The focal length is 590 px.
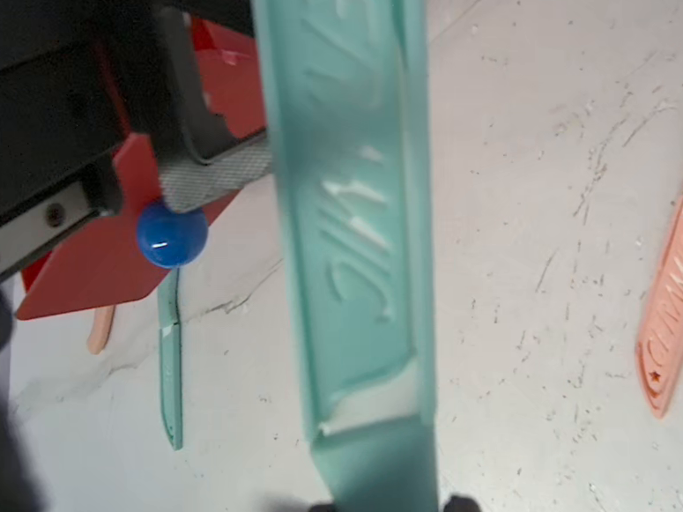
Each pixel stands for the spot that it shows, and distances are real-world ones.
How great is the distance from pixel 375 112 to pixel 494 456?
25.8 cm

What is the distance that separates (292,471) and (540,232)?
0.724 feet

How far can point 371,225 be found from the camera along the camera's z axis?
7.5 centimetres

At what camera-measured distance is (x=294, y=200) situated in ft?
0.248

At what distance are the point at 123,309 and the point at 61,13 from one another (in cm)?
42.3

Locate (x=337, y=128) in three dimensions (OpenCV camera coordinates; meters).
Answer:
(0.000, -0.015, 0.071)

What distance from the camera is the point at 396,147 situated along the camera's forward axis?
2.80 inches

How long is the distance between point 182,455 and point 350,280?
43.5 centimetres

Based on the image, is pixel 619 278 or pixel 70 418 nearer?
pixel 619 278

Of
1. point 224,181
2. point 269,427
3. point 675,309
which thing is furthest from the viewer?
point 269,427

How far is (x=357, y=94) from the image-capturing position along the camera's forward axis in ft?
0.227

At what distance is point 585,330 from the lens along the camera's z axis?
0.849 ft

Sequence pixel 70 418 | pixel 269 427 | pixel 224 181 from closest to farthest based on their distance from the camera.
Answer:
pixel 224 181
pixel 269 427
pixel 70 418

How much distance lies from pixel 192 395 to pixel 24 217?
337mm

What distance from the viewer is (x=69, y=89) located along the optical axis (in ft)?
0.481

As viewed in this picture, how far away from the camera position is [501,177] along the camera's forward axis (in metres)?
0.282

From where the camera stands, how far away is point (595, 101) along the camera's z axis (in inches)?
9.79

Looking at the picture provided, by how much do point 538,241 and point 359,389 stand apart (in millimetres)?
209

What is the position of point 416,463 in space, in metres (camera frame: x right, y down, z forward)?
(0.011, 0.027, 0.086)

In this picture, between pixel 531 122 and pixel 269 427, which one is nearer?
pixel 531 122

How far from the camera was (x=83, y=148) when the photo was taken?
0.497 feet

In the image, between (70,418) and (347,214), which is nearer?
(347,214)

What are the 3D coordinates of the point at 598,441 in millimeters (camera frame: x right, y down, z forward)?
(113, 74, 258)
